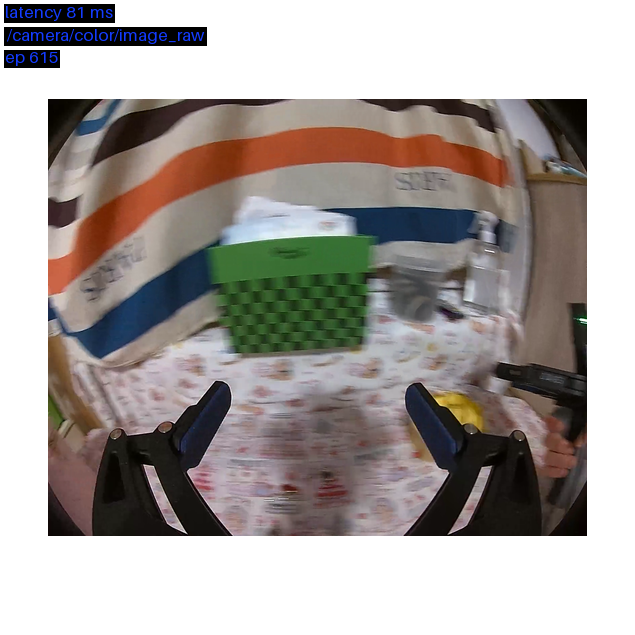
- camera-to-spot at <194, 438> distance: 2.5 inches
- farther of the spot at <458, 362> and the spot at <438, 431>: the spot at <458, 362>
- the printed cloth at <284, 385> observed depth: 11.6 inches
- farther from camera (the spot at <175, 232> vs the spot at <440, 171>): the spot at <440, 171>
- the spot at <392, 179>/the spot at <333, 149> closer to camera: the spot at <333, 149>
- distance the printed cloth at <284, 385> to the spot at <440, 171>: 17.1 inches
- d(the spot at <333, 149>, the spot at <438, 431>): 13.8 inches
